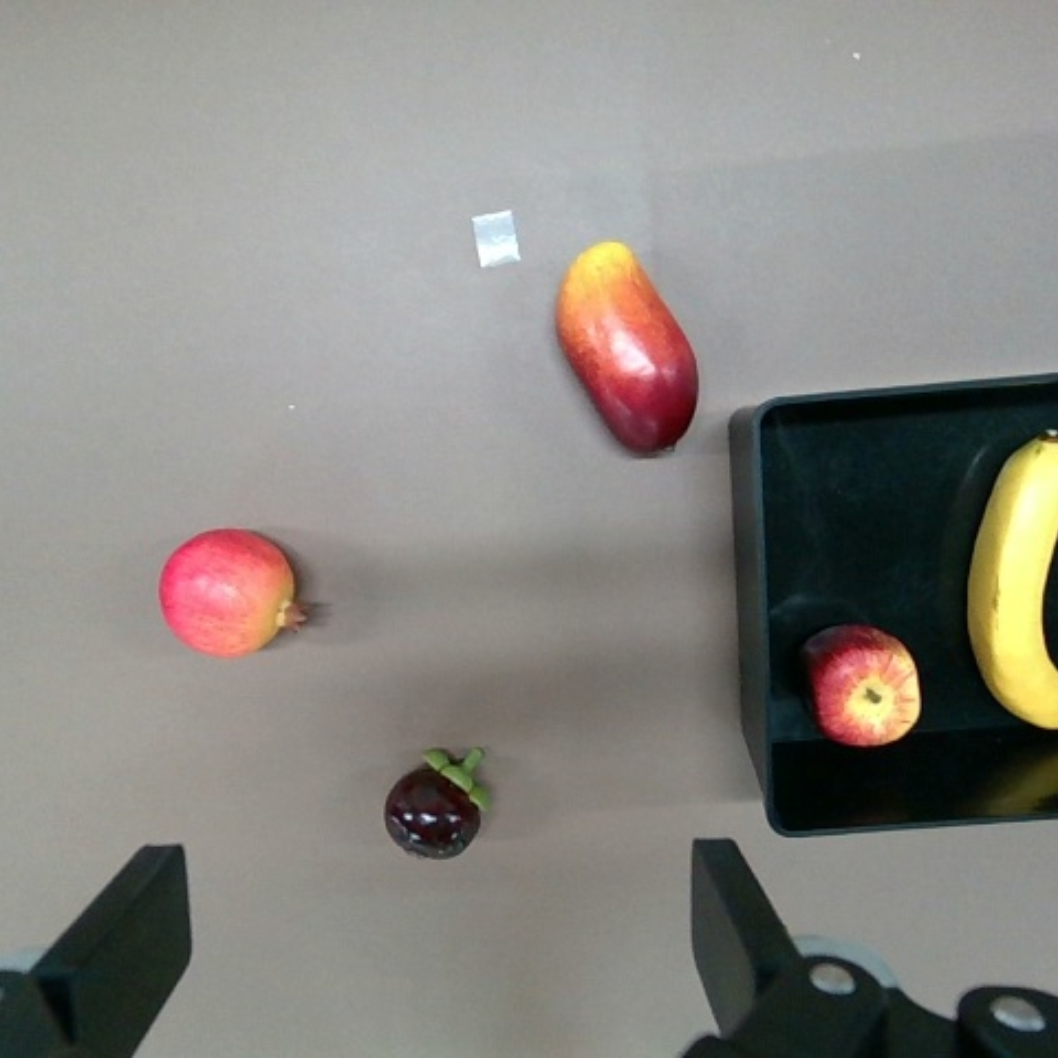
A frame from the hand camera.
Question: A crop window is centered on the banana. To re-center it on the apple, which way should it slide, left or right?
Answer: left

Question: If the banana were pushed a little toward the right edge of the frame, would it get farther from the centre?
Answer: yes

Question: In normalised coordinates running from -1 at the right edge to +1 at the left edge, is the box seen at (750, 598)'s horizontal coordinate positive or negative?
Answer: negative

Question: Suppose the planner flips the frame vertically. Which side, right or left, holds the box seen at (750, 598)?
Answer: right

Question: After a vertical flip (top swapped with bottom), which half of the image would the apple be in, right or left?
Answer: right

